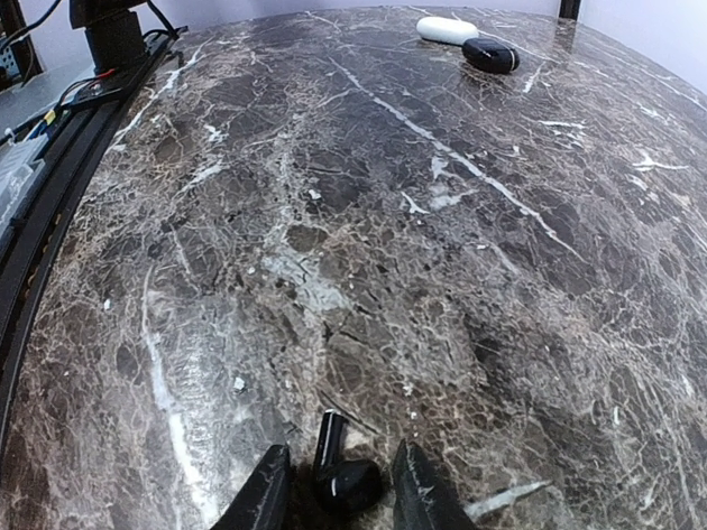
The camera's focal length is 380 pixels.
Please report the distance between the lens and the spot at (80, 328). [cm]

12.7 cm

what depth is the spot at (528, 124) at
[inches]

8.9 in

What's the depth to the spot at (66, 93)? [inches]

11.8 in

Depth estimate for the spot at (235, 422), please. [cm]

10.5 cm

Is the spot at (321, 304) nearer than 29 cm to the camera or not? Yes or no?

yes

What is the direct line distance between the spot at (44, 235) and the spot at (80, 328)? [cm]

8.6 cm

